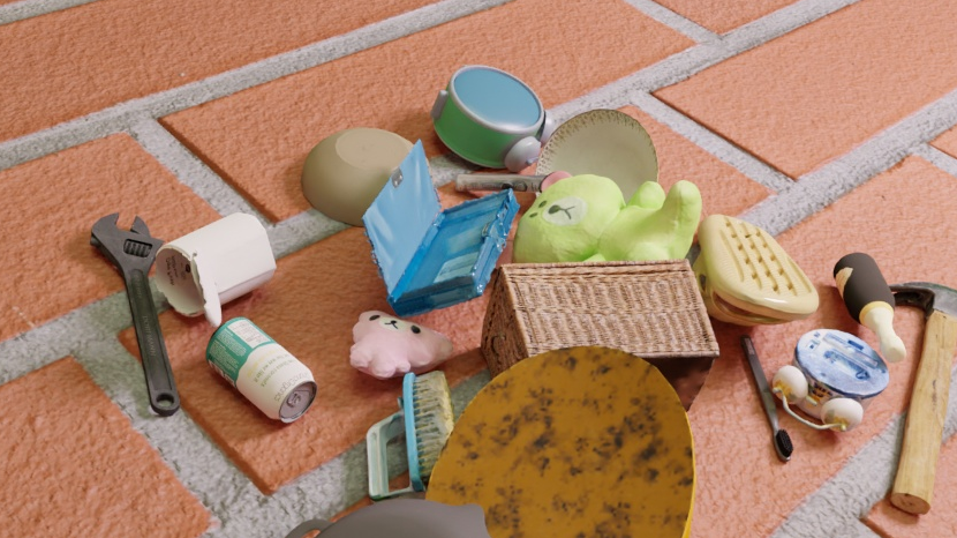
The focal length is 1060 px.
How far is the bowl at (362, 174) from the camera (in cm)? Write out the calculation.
Edge pixels: (383, 129), (325, 215)
Real size across the view ≈ 11.6 cm
Apparent size = √((383 − 325)² + (215 − 129)²) = 104 px
Depth = focal length × real size ÷ apparent size = 1060 × 11.6 ÷ 104 = 118.2 cm
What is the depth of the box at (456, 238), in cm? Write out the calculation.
Edge pixels: (417, 143), (409, 316)
Real size across the view ≈ 17.0 cm
Apparent size = √((417 − 409)² + (316 − 143)²) = 173 px
Depth = focal length × real size ÷ apparent size = 1060 × 17.0 ÷ 173 = 104.2 cm
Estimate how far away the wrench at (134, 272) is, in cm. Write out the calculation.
Edge pixels: (107, 214), (178, 409)
Real size across the view ≈ 19.7 cm
Apparent size = √((178 − 107)² + (409 − 214)²) = 208 px
Depth = focal length × real size ÷ apparent size = 1060 × 19.7 ÷ 208 = 100.4 cm
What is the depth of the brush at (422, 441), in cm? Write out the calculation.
Edge pixels: (438, 370), (377, 500)
Real size across the view ≈ 12.4 cm
Apparent size = √((438 − 377)² + (500 − 370)²) = 144 px
Depth = focal length × real size ÷ apparent size = 1060 × 12.4 ÷ 144 = 91.3 cm
